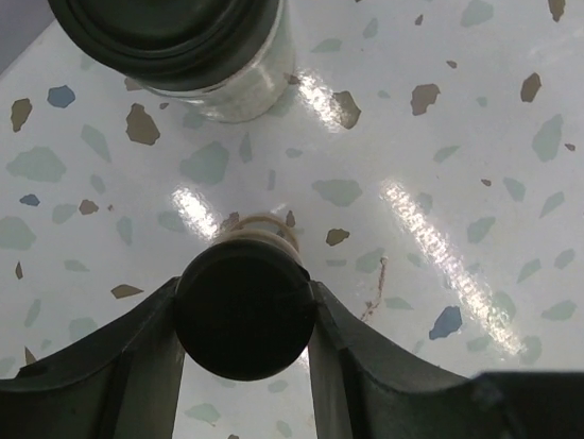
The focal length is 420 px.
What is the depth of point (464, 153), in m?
0.205
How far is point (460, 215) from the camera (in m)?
0.209
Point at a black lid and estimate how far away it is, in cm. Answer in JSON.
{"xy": [176, 26], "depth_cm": 10.6}
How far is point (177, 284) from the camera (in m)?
0.122
